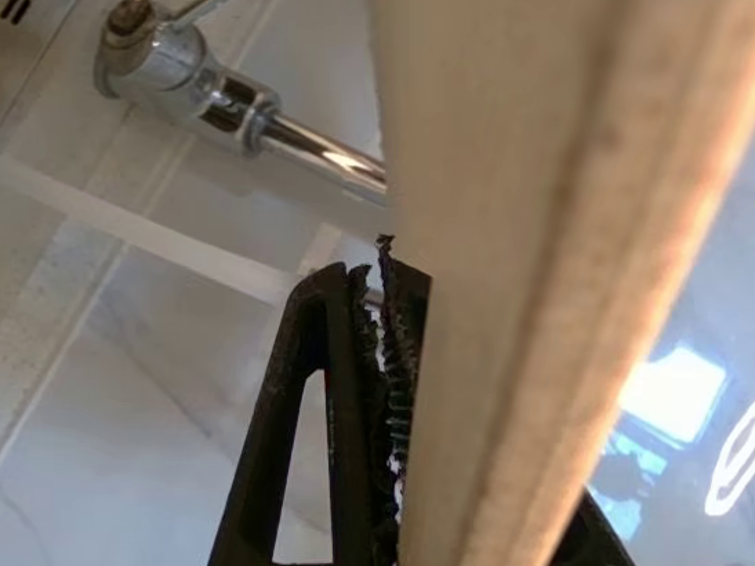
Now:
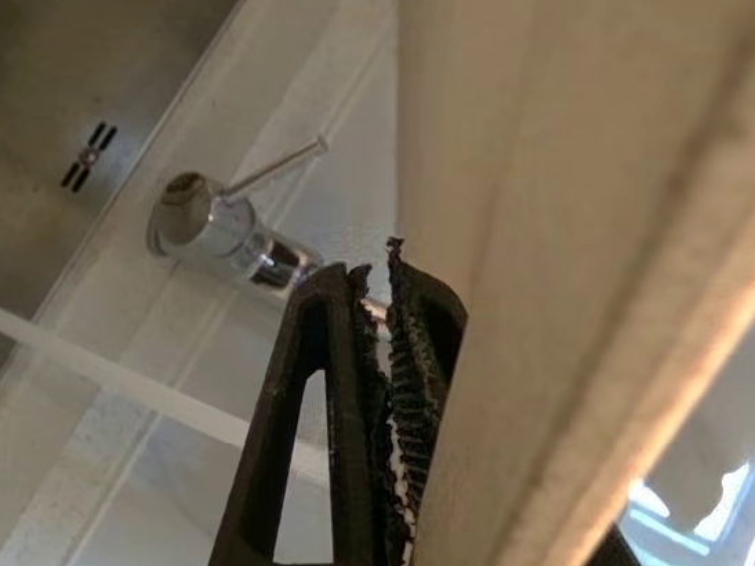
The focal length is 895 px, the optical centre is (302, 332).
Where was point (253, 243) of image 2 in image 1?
[203, 77]
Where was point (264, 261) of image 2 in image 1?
[217, 99]
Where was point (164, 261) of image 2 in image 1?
[116, 105]
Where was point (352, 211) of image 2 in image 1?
[315, 56]
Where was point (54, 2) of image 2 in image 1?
out of view
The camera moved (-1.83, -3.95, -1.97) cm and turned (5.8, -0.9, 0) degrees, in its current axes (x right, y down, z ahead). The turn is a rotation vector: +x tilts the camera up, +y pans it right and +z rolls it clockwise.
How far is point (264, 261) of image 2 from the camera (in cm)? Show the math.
Match in image 1: (217, 99)
Lens distortion: small
Corrected for the turn = (217, 99) rotated by (-5.8, 0.9, 0) degrees = (233, 194)
Parallax in y = 194 - 261 = -67 px
Pixels from centre = 194 - 332 = -138 px
Depth = (focal length * move down - pixels from centre * move ahead) / parallax = (895 * (-3.95) - (-138) * (-1.97)) / (-67) = (-3535.25 - 271.86) / (-67) = -3807.11 / (-67) = 56.8 cm
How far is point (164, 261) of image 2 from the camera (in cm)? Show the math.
Match in image 1: (116, 105)
Lens distortion: small
Corrected for the turn = (116, 105) rotated by (-5.8, 0.9, 0) degrees = (134, 200)
Parallax in y = 200 - 261 = -61 px
Pixels from centre = 200 - 332 = -132 px
Depth = (focal length * move down - pixels from centre * move ahead) / parallax = (895 * (-3.95) - (-132) * (-1.97)) / (-61) = (-3535.25 - 260.04) / (-61) = -3795.29 / (-61) = 62.2 cm
